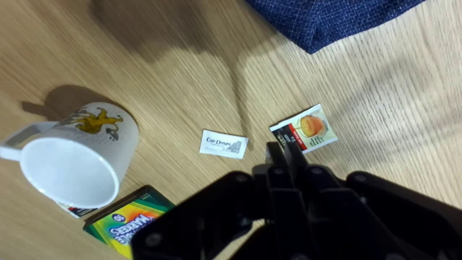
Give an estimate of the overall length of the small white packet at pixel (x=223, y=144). approx. 5.8 centimeters
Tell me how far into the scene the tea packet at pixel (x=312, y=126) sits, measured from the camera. approx. 30.9 centimeters
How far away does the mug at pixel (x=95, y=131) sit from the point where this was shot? approx. 26.0 centimeters
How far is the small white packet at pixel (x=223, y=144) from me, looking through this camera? approx. 33.2 centimeters
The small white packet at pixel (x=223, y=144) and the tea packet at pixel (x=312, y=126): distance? approx. 10.9 centimeters
